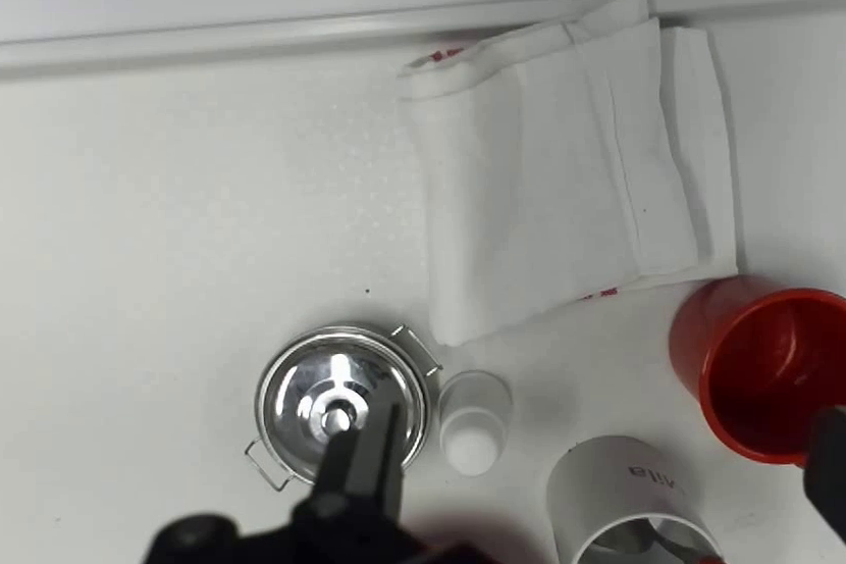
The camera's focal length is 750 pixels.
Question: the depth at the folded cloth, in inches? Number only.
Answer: 15.6

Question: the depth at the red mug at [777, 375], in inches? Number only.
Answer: 17.5

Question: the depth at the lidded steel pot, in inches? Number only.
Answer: 16.4

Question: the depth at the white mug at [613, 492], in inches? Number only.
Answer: 15.8

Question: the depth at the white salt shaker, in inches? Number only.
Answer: 15.6

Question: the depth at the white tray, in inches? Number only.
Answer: 17.1

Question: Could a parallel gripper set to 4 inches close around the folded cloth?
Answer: No

